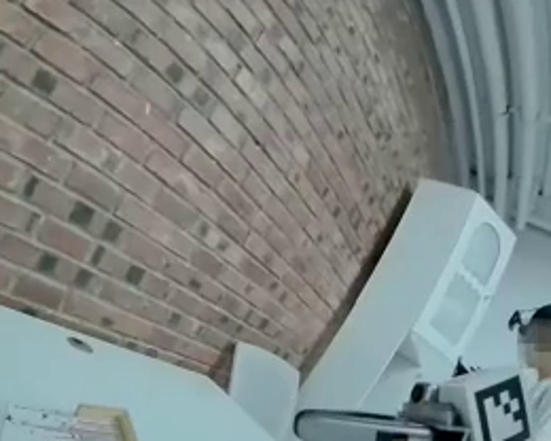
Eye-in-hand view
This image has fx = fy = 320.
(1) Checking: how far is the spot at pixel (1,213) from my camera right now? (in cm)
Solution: 44.5 centimetres
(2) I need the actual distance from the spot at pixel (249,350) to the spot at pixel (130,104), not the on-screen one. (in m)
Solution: 0.766 metres
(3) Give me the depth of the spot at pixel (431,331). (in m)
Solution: 1.328 metres
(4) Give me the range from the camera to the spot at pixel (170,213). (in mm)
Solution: 722 millimetres
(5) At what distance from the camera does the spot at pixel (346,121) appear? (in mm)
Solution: 1164 millimetres
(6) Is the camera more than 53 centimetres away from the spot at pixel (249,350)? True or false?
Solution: True
